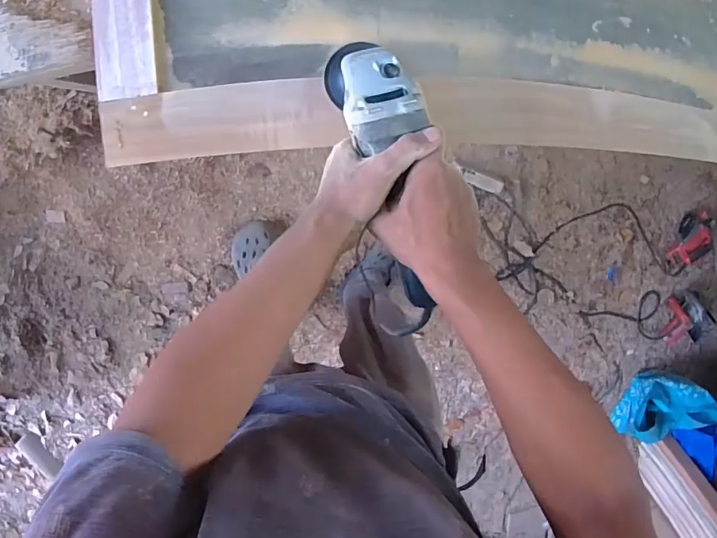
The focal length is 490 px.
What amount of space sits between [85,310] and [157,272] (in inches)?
10.01

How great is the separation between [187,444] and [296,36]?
0.418 metres

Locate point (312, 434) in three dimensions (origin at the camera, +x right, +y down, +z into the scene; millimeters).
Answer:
(-38, 142, 404)

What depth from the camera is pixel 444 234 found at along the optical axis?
1.333 feet

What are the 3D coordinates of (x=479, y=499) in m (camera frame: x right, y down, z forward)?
(0.491, 0.874, 1.697)

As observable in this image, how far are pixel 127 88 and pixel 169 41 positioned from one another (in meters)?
0.070

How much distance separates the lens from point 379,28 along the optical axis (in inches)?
19.65

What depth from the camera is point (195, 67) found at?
0.875m

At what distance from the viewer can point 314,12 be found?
482mm

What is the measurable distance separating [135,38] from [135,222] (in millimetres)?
806

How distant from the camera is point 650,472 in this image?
1.673m

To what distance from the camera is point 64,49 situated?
1.427 feet

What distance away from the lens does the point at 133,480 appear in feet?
0.826

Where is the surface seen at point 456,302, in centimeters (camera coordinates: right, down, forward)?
(8.0, 2.7, 39.3)

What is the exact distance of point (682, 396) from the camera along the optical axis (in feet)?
4.803

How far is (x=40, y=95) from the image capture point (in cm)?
79.2

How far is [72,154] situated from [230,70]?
0.455m

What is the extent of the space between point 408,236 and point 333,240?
2.54 inches
